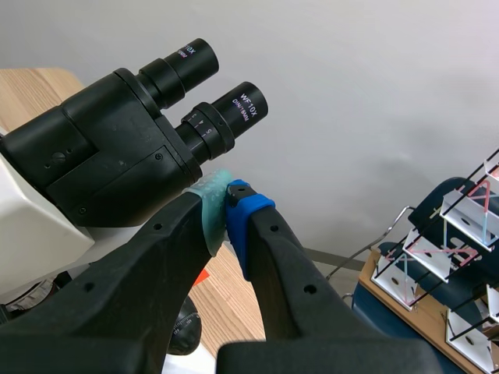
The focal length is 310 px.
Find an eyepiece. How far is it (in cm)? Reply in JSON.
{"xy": [168, 77], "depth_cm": 20.1}
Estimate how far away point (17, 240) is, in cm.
12.8
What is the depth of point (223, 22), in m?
0.910
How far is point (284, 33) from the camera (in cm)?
92.0
